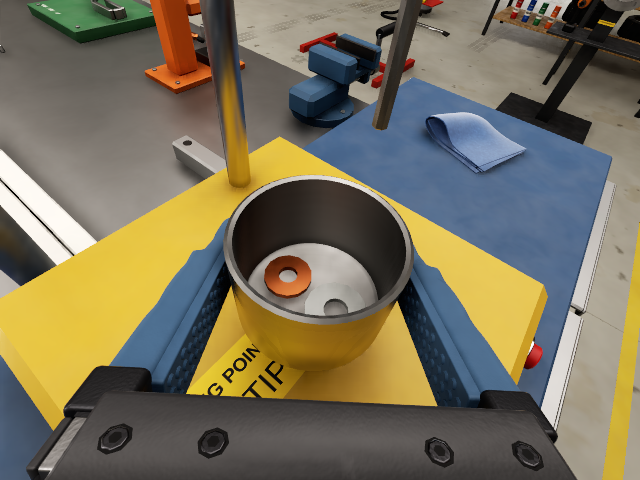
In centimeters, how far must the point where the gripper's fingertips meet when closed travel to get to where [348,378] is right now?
7.9

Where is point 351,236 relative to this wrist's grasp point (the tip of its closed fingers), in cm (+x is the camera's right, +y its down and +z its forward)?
(1.8, -0.1, -0.3)

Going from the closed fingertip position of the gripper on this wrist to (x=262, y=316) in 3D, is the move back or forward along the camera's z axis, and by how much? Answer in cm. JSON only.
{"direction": "back", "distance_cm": 6.0}

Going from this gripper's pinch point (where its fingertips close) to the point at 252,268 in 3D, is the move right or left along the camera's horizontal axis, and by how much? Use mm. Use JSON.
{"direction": "left", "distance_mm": 32}

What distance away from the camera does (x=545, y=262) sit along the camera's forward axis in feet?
1.058

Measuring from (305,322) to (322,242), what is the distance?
82mm

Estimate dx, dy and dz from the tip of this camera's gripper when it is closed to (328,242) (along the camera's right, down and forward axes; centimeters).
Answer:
(0.7, 0.2, 0.9)

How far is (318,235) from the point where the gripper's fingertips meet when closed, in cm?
0.6

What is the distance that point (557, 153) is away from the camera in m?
0.454

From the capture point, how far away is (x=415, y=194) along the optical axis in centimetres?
37.0

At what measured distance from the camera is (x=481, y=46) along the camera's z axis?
12.189 ft

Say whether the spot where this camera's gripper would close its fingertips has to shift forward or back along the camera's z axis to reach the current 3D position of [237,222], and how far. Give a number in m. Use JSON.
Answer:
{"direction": "back", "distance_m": 0.043}

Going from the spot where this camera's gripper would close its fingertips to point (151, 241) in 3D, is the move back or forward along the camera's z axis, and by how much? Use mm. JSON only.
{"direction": "forward", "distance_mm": 53}

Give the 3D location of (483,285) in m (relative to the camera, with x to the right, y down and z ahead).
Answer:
(0.114, 0.032, 0.224)

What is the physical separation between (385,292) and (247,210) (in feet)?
0.234

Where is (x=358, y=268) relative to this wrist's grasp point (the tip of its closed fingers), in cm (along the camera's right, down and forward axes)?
(2.3, 1.6, 0.4)

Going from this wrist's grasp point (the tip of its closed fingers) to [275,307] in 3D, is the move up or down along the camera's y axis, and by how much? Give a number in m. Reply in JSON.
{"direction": "down", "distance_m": 0.022}

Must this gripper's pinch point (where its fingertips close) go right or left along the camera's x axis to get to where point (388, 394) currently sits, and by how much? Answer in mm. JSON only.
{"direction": "right", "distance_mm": 39}

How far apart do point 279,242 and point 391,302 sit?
0.260 feet

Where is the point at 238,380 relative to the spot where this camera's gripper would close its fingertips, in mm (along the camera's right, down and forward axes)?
(-41, 75, 2)
